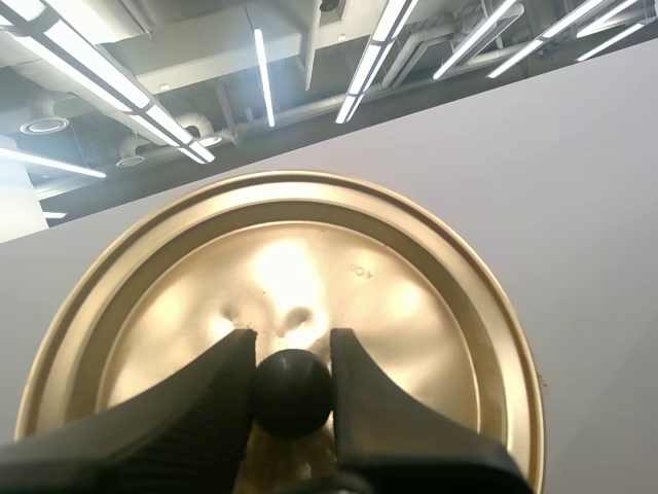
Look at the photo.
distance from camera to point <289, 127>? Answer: 455.1 cm
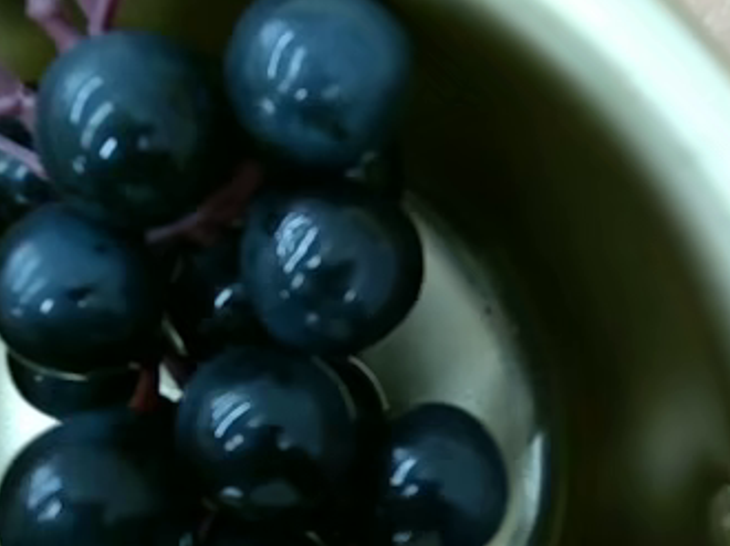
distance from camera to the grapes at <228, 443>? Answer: 8.9 cm
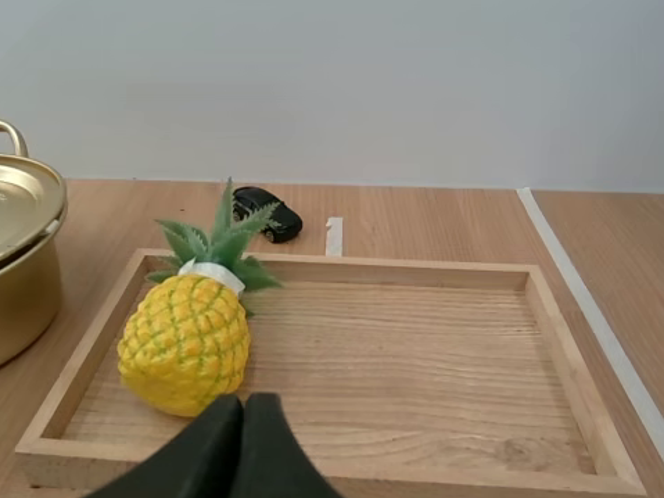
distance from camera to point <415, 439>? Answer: 25.0 cm
